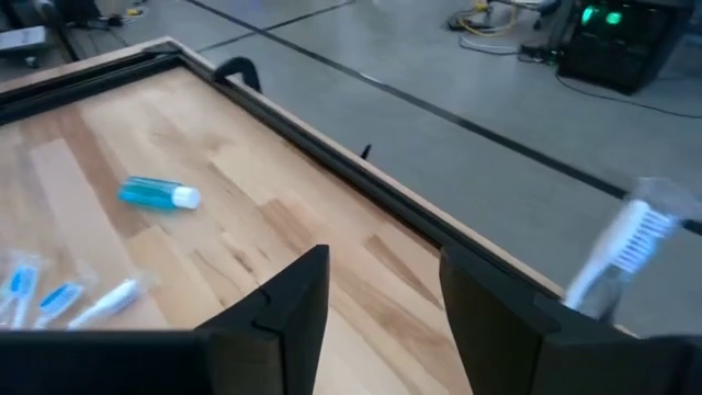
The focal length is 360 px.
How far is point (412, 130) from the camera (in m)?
2.001
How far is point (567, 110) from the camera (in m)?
2.084
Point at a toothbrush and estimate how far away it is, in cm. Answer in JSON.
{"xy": [67, 294], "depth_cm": 30.7}
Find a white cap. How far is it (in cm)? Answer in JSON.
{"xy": [187, 195], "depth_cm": 38.7}
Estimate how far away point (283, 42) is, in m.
3.029
